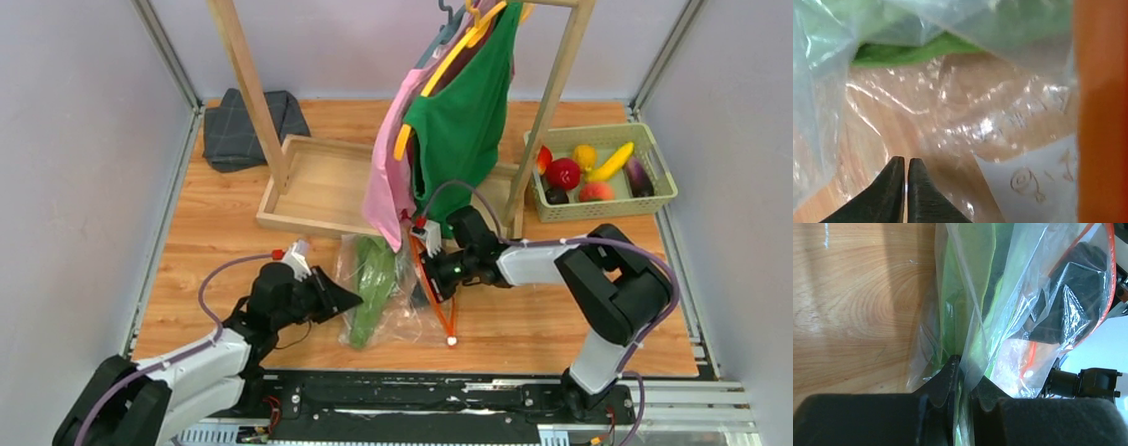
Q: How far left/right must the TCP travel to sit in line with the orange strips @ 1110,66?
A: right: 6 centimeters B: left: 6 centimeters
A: A
